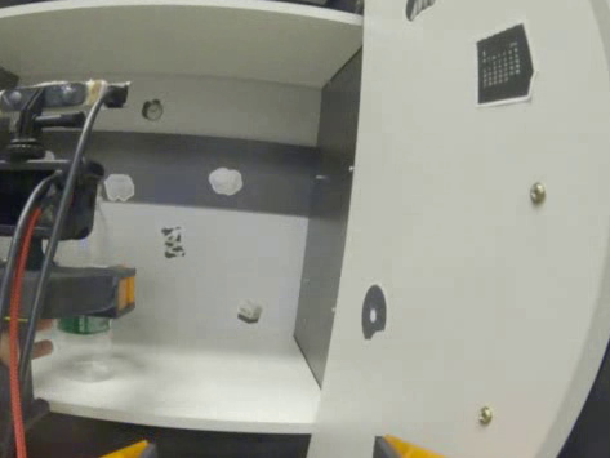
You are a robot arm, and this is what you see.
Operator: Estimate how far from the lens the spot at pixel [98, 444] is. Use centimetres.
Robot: 48.9 cm
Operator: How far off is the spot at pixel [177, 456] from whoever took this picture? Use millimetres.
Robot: 508 mm
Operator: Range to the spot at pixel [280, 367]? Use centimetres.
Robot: 49.3 cm
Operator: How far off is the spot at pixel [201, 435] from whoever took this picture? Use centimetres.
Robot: 56.6 cm
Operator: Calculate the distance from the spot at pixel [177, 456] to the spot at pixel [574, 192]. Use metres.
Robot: 0.622 m
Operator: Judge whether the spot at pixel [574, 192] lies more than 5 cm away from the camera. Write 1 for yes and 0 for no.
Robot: 1
